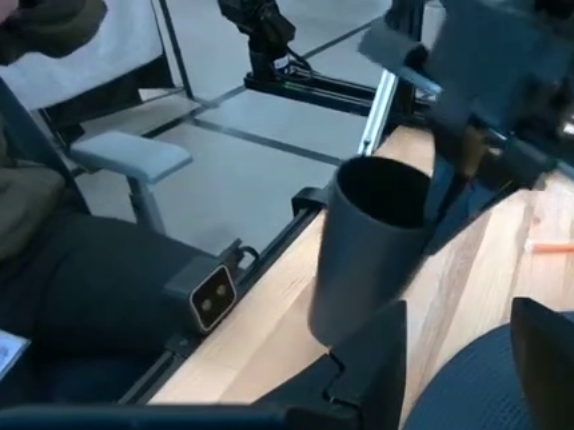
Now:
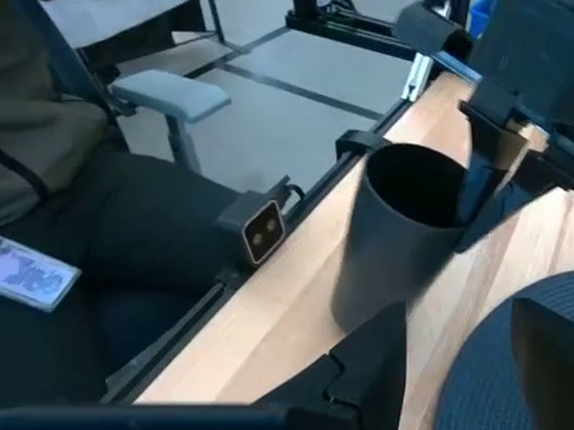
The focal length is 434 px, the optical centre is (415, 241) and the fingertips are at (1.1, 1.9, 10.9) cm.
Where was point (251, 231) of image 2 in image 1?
[200, 297]
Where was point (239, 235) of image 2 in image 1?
[187, 303]
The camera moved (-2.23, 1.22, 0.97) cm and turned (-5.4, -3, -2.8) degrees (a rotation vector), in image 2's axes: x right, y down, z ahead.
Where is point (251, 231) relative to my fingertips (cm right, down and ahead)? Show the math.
In image 1: (200, 297)
Lens distortion: small
Without the rotation = (200, 297) rotated by (5.4, 3, 2.8) degrees = (227, 245)
Parallax in x = 227 - 251 = -24 px
Pixels from centre = 227 - 415 = -188 px
Depth = (focal length * move right - pixels from centre * move ahead) / parallax = (434 * (-2.23) - (-188) * 0.97) / (-24) = (-967.82 - (-182.36)) / (-24) = -785.46 / (-24) = 32.7 cm
Right of the camera = (x - centre x) * depth / focal length = (251 - 415) * 32.7 / 434 = -12.4 cm
Down from the camera = (y - centre y) * depth / focal length = (231 - 241) * 32.7 / 434 = -0.8 cm
Offset = (right, down, depth) - fingertips = (-12.4, -0.8, 32.7) - (1.1, 1.9, 10.9) = (-13.5, -2.7, 21.8) cm
If I closed now, would that point be between the fingertips? no
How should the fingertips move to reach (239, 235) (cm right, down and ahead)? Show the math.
In image 1: (187, 303)
Lens distortion: small
Without the rotation = (187, 303) rotated by (5.4, 3, 2.8) degrees = (215, 250)
Parallax in x = 215 - 239 = -24 px
Pixels from centre = 215 - 415 = -200 px
Depth = (focal length * move right - pixels from centre * move ahead) / parallax = (434 * (-2.23) - (-200) * 0.97) / (-24) = (-967.82 - (-194)) / (-24) = -773.82 / (-24) = 32.2 cm
Right of the camera = (x - centre x) * depth / focal length = (239 - 415) * 32.2 / 434 = -13.1 cm
Down from the camera = (y - centre y) * depth / focal length = (235 - 241) * 32.2 / 434 = -0.4 cm
Offset = (right, down, depth) - fingertips = (-13.1, -0.4, 32.2) - (1.1, 1.9, 10.9) = (-14.2, -2.3, 21.3) cm
If I closed now, would that point be between the fingertips? no
